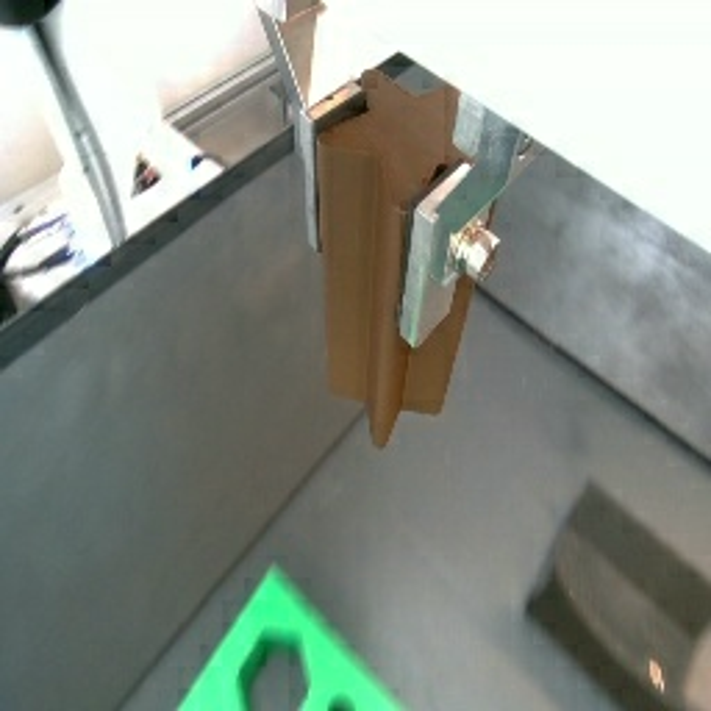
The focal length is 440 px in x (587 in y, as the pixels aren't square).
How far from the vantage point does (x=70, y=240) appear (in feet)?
1.744

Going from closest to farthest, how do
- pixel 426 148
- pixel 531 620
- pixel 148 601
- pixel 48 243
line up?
pixel 426 148 < pixel 148 601 < pixel 531 620 < pixel 48 243

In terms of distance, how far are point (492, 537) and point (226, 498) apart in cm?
25.0

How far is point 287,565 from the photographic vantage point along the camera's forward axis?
40.0cm

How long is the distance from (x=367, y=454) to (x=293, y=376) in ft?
0.332

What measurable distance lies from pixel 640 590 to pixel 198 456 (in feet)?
1.306

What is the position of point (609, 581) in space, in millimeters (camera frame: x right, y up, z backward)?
(235, -150, -386)

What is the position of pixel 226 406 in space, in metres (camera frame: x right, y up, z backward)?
(-0.108, -0.032, -0.388)

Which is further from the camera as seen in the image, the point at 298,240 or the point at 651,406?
the point at 651,406

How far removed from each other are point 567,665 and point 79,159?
0.579 m

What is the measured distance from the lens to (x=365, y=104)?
13.9cm

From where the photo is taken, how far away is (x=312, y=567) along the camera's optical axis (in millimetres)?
399

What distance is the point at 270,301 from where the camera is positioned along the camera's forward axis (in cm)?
41.0

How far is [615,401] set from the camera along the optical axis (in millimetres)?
485

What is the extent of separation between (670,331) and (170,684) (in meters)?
0.544

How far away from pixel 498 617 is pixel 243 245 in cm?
33.7

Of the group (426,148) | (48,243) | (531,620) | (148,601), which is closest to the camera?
(426,148)

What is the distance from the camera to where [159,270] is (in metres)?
0.357

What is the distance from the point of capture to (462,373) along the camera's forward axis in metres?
0.503

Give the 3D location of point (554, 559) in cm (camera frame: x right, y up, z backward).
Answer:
(19.0, -13.9, -39.7)

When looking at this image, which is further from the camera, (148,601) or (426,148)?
(148,601)

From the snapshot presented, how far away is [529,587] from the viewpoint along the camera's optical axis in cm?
39.0

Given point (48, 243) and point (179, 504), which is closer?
point (179, 504)
